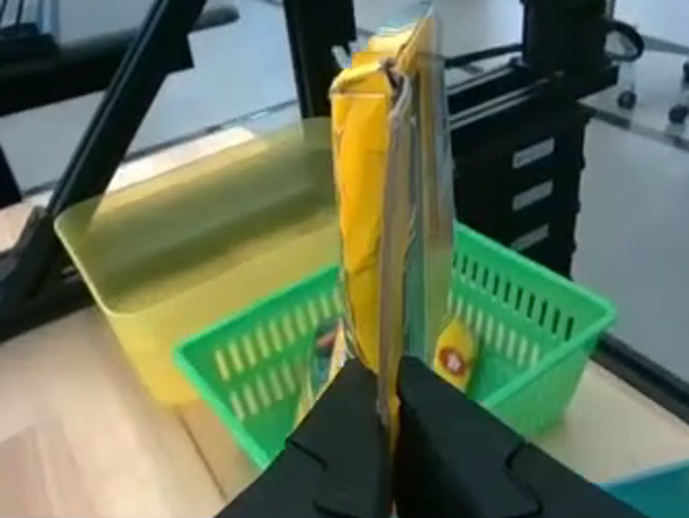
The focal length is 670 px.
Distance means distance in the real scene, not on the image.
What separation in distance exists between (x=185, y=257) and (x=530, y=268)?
22.1 cm

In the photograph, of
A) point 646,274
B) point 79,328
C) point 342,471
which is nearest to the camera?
point 342,471

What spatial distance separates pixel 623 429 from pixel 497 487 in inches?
10.03

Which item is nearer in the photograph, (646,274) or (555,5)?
(555,5)

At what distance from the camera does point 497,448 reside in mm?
73

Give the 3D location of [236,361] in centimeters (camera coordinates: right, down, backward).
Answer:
(-4.8, 4.6, -29.9)

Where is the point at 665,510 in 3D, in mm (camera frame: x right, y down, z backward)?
(99, 78, -208)

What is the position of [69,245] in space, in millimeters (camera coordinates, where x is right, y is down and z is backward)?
(-146, -7, -350)

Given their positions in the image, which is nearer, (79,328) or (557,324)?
(557,324)

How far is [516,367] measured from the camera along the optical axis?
1.050 ft

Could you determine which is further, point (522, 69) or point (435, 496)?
point (522, 69)

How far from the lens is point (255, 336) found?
30.2 centimetres

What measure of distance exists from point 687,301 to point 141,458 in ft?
5.034

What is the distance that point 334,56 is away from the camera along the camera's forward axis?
1.404 ft

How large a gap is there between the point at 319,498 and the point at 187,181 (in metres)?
0.371

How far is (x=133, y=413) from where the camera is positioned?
1.087ft

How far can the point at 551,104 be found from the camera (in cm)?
55.4

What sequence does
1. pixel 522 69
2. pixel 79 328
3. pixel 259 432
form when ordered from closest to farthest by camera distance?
pixel 259 432
pixel 79 328
pixel 522 69

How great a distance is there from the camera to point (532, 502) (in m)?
0.063

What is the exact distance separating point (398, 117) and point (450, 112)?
0.474 m

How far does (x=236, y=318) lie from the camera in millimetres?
294

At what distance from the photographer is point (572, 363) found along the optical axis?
0.867 feet

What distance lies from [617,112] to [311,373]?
94.38 inches
